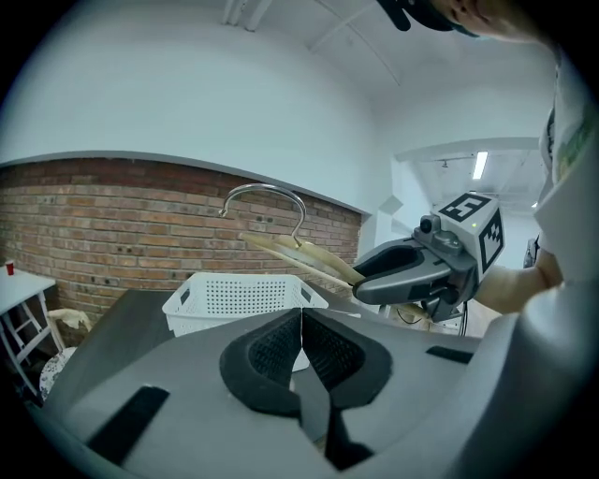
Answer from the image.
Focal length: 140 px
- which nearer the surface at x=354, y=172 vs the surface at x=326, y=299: the surface at x=326, y=299
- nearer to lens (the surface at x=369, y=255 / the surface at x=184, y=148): the surface at x=369, y=255
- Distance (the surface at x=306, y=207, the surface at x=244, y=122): 69.7 cm
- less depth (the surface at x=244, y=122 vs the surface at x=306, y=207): the surface at x=244, y=122
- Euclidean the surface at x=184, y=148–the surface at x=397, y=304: 86.7 cm
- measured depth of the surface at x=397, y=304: 11.7 cm
